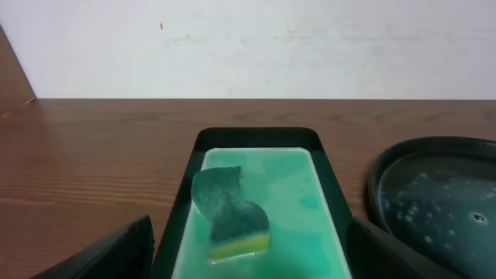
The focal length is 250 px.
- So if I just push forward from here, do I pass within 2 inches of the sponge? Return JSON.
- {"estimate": false}
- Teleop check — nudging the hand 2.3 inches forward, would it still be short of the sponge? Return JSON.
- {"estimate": true}
